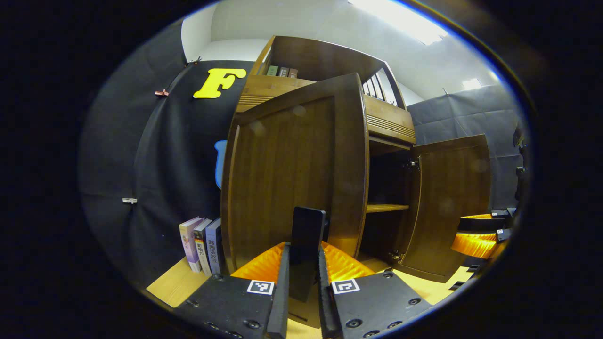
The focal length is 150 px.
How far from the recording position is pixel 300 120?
0.188 m

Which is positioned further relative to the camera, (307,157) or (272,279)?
(307,157)

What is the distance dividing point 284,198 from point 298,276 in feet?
0.354

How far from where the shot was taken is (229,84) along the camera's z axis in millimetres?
706

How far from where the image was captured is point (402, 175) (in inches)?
18.48

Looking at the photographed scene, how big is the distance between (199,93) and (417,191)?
118.1 cm

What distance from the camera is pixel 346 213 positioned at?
137 mm

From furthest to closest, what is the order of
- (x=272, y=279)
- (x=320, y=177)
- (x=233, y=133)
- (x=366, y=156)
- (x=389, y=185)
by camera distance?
(x=389, y=185), (x=233, y=133), (x=320, y=177), (x=366, y=156), (x=272, y=279)

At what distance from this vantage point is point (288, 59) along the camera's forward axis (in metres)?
0.579

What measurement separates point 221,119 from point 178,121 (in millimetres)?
269

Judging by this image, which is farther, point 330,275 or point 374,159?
point 374,159

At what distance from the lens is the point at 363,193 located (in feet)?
0.421

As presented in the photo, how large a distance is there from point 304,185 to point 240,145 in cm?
18.0

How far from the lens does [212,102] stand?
66.8 centimetres

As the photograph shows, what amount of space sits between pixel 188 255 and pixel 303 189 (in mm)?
528

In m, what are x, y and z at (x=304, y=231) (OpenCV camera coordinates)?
(0.005, 0.058, 0.119)

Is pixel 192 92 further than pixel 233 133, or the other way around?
pixel 192 92

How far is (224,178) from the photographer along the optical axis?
29.3 centimetres

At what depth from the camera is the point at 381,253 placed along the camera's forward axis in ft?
1.518

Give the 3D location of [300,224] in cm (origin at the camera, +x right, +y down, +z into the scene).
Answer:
(0.2, 5.2, 12.2)

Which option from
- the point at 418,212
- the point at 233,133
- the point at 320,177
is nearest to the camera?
the point at 320,177

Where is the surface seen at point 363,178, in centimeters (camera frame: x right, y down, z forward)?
(6.0, 0.7, 13.0)

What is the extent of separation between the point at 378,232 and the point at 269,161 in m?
0.582
